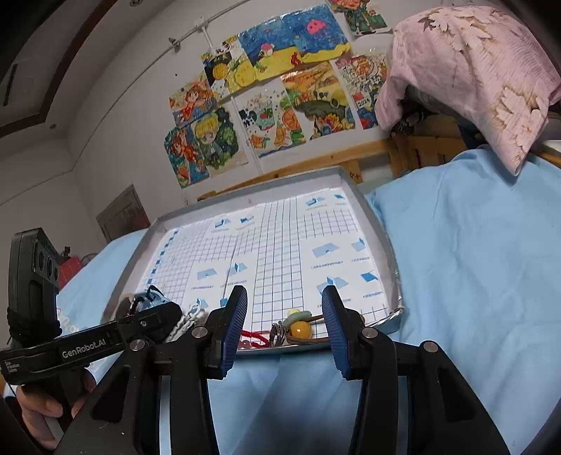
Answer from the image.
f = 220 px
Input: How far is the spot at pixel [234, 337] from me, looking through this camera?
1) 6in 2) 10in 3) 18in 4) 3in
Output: 4
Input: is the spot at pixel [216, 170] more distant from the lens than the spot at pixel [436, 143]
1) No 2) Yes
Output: 2
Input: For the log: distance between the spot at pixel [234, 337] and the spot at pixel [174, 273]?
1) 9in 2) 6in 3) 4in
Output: 1
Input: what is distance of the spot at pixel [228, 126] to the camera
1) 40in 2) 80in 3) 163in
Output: 1
